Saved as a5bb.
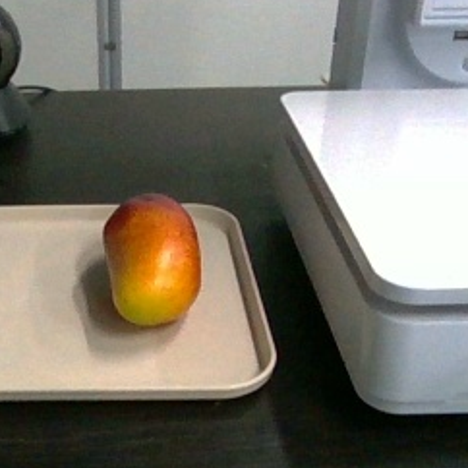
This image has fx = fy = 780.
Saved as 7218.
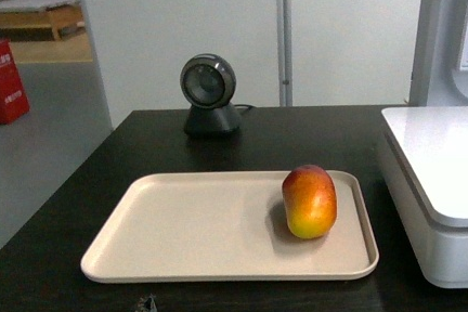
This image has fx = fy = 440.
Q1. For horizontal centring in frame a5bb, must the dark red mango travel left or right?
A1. right

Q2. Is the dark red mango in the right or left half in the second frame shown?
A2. right

